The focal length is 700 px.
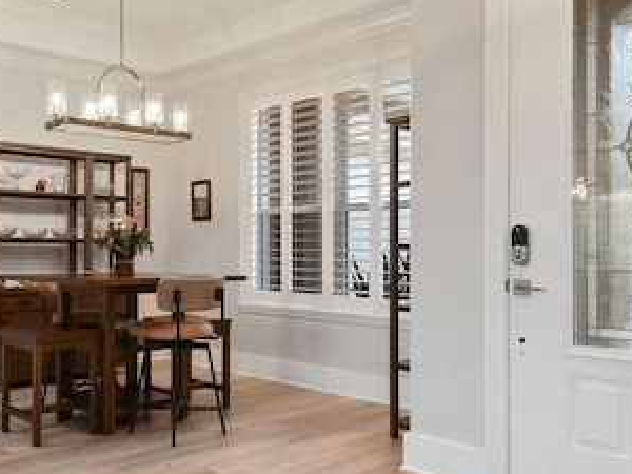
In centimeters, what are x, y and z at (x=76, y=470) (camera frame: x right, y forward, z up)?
(-115, 325, -113)

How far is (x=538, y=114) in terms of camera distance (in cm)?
304

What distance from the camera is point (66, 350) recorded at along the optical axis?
411 cm

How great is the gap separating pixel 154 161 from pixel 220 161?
2.70 feet

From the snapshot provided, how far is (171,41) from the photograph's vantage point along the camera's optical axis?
6269mm

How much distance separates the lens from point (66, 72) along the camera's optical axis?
5907 millimetres

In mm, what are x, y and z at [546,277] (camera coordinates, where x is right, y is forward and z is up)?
(918, 3010, -163)

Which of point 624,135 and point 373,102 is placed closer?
point 624,135

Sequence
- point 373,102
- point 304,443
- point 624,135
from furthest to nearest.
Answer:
point 373,102 > point 304,443 > point 624,135

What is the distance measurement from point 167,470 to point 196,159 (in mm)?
3582

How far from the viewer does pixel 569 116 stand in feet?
9.71

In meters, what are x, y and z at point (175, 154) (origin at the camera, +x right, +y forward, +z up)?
(-1.36, 6.61, 0.79)

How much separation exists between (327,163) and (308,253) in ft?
2.38

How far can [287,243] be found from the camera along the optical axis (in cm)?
569

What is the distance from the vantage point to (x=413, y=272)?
11.2ft

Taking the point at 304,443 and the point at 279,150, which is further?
the point at 279,150

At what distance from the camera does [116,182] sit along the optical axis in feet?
20.1

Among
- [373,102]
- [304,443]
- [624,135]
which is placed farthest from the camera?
[373,102]

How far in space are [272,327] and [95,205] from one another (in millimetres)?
1882

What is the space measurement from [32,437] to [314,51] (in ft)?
11.3

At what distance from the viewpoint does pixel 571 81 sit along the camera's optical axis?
9.71 feet

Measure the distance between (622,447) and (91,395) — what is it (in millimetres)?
2674

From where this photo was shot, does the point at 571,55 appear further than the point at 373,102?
No
